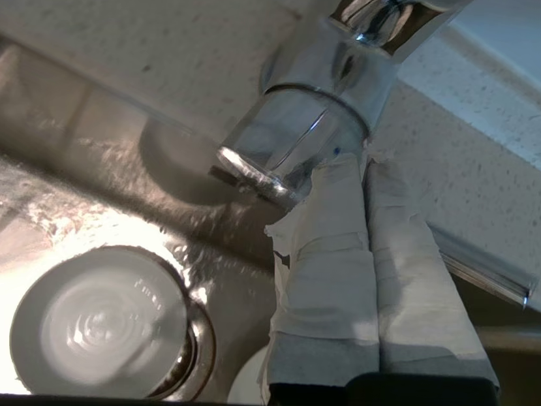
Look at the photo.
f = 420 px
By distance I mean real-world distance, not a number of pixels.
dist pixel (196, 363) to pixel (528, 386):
29.7 cm
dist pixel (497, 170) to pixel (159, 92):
23.4 cm
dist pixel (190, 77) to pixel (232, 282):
25.2 cm
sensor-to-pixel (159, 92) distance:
23.1 cm
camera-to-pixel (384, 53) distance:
17.3 cm
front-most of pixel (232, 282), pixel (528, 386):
pixel (528, 386)
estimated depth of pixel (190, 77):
23.6 cm
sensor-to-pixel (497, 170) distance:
28.9 cm
